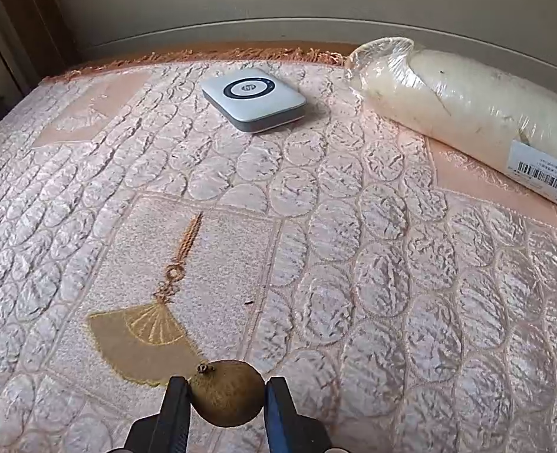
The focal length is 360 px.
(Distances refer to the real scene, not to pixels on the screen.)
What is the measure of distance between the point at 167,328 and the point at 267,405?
78mm

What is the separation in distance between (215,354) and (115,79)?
14.96 inches

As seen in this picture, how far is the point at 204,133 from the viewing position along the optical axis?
0.922 ft

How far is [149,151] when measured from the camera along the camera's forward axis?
10.74 inches

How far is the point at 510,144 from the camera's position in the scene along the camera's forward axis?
0.191 meters

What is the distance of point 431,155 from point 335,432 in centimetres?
19.2

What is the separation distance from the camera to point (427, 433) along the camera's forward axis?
12.3 cm

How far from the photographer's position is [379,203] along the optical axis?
21.1 centimetres

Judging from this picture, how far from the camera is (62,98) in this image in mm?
402

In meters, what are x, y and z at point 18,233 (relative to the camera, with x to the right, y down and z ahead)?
(-0.195, -0.003, 0.225)

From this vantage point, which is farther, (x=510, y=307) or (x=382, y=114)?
(x=382, y=114)

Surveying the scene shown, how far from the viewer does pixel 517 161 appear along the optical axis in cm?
19.4

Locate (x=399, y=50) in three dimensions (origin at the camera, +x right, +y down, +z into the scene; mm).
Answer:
(87, -126, 225)

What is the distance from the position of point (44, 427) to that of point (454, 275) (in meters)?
0.224

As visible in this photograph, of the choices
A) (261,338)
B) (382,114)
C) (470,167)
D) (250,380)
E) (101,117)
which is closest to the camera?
(250,380)

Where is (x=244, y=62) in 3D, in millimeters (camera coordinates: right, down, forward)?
(-30, -182, 370)

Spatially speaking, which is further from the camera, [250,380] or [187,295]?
[187,295]

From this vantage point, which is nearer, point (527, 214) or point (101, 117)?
point (527, 214)

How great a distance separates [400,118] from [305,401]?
0.203 metres

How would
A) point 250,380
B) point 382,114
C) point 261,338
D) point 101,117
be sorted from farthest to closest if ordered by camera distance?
point 101,117, point 382,114, point 261,338, point 250,380

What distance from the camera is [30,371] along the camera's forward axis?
151 millimetres

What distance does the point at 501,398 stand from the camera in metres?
0.129

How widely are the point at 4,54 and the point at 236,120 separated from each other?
586 millimetres
